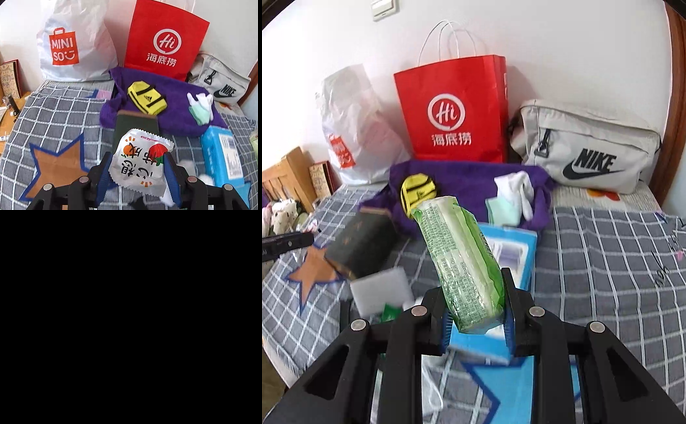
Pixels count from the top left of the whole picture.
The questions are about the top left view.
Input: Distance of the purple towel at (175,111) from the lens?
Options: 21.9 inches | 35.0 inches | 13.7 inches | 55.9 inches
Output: 13.7 inches
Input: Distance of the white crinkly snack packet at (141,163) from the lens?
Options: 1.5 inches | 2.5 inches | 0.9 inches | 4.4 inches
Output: 4.4 inches
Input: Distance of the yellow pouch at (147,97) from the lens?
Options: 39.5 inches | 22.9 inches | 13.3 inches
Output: 13.3 inches
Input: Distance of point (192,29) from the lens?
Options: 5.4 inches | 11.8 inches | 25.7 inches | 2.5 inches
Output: 11.8 inches
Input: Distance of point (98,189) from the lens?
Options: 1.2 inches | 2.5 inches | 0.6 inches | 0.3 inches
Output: 2.5 inches
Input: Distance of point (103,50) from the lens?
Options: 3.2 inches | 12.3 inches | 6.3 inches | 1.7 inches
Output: 12.3 inches
